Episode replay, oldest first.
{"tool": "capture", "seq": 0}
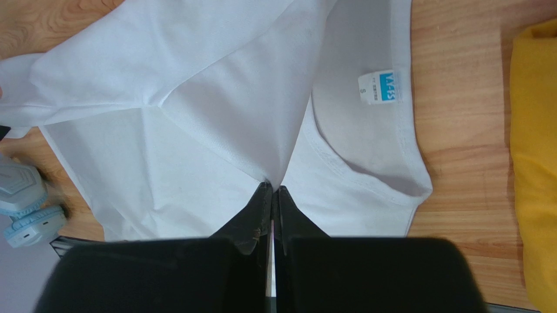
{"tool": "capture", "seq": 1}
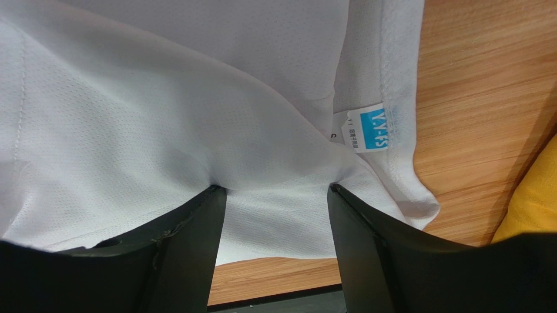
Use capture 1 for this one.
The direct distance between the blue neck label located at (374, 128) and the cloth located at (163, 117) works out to 9.1 cm.
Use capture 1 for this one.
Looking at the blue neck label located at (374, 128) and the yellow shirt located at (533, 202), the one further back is the yellow shirt.
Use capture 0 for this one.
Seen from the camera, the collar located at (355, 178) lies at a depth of 26.5 cm.
